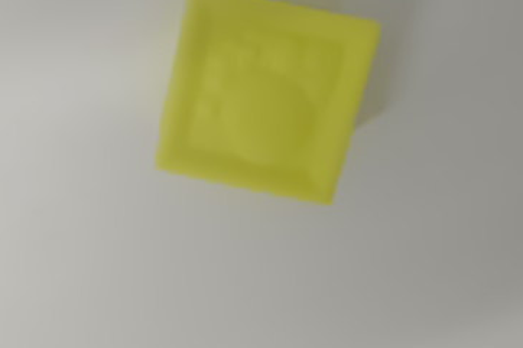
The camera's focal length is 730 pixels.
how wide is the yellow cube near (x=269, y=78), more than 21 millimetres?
Yes.

